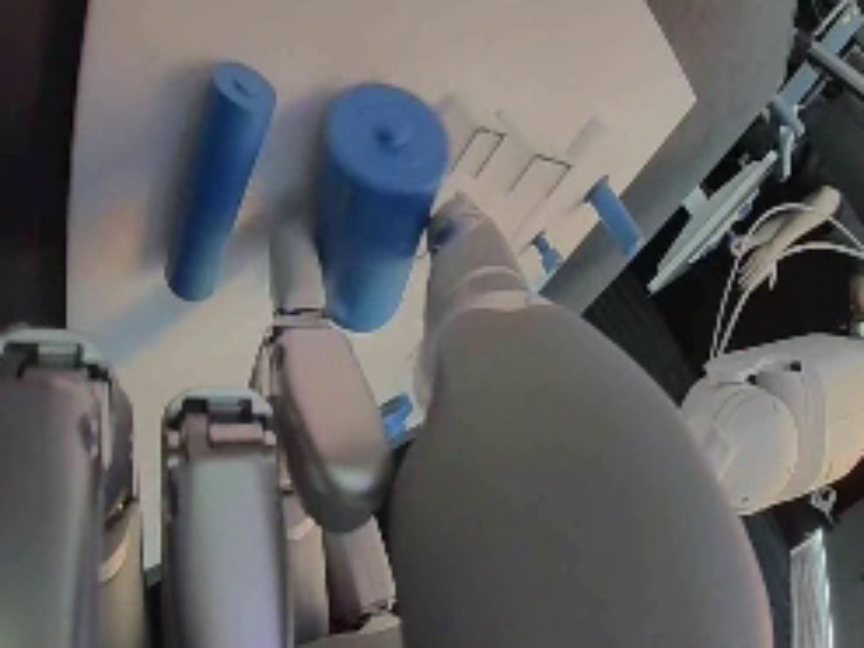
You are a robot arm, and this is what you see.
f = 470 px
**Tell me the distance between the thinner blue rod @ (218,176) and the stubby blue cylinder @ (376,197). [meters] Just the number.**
0.037

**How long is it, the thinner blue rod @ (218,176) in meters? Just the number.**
0.048

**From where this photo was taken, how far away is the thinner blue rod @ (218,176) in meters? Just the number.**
0.090

